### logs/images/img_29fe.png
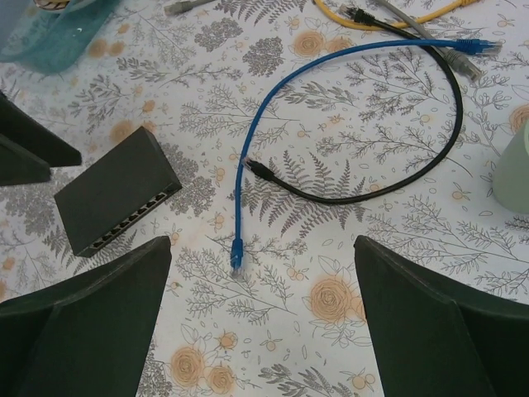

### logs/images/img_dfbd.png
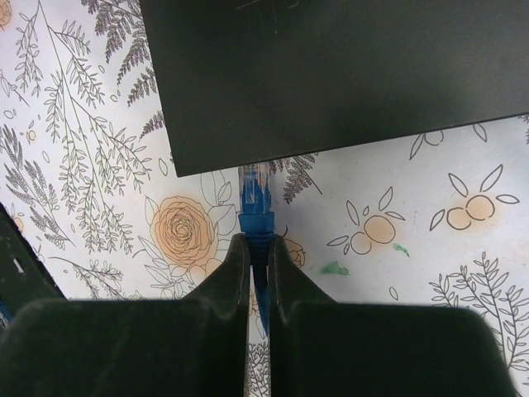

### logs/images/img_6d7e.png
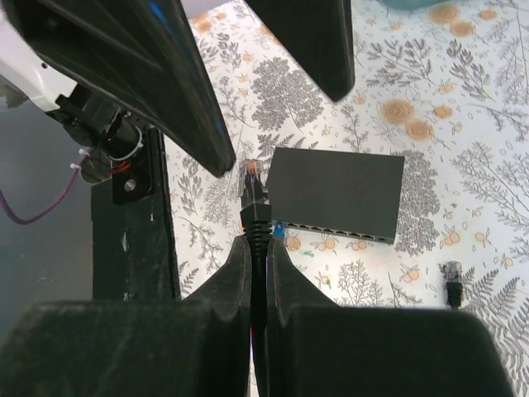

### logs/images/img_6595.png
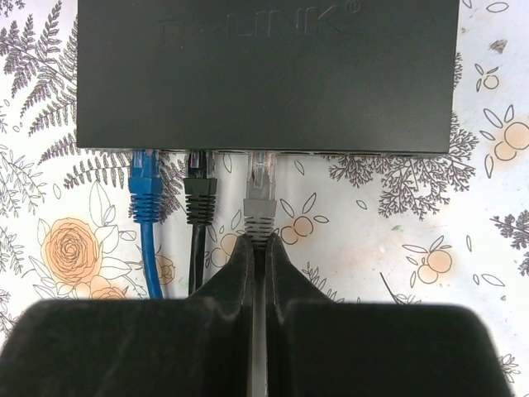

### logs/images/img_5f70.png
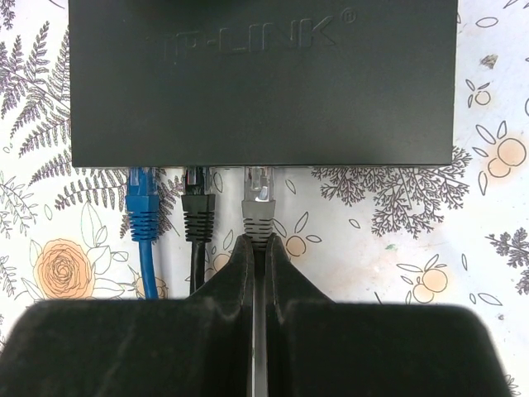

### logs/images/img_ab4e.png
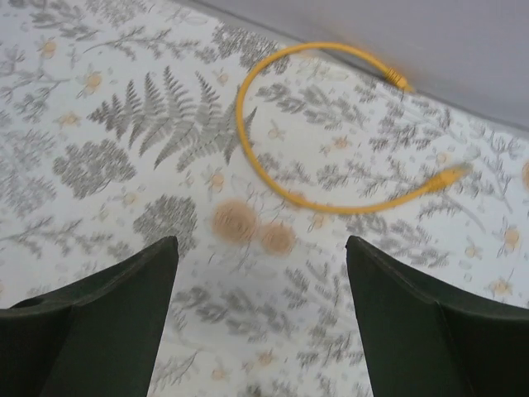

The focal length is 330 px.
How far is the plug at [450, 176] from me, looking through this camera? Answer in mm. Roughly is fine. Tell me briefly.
About 296 millimetres.
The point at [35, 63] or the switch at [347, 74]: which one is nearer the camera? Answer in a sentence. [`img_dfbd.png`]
It's the switch at [347, 74].
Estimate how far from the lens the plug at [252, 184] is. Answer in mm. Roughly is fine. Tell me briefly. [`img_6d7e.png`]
About 136 millimetres.
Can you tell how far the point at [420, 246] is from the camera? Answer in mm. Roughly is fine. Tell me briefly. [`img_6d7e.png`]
Around 352 millimetres.
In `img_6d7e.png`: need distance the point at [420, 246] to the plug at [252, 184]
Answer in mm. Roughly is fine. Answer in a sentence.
I get 283 millimetres.
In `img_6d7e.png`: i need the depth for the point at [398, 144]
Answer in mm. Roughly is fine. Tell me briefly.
406 millimetres.
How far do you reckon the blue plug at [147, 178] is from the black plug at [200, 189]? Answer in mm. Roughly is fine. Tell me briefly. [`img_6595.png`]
Approximately 28 millimetres.
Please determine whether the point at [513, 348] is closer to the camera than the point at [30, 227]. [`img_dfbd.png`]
yes
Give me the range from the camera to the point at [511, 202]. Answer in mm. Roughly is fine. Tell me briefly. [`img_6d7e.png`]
About 343 millimetres from the camera.
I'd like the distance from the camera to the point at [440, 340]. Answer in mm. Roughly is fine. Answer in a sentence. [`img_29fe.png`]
That's 77 millimetres.
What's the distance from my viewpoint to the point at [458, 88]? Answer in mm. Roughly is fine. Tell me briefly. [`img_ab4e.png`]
Looks like 306 millimetres.
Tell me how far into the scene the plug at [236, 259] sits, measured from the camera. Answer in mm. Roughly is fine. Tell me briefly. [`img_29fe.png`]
338 millimetres, roughly.
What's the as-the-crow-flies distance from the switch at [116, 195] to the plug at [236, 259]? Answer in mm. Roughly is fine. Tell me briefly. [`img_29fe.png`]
Roughly 188 millimetres in a straight line.
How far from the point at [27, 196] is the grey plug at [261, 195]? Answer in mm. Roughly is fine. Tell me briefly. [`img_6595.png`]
Around 148 millimetres.
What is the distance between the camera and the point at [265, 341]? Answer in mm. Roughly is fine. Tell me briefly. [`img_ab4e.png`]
276 millimetres from the camera.
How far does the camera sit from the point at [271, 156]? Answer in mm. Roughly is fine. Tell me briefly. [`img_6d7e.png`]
Looks like 452 millimetres.
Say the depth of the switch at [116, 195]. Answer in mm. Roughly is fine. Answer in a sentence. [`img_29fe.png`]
The camera is 409 millimetres from the switch at [116, 195].
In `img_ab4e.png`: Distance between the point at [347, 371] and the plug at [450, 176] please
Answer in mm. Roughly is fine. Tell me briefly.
Straight line: 198 millimetres.
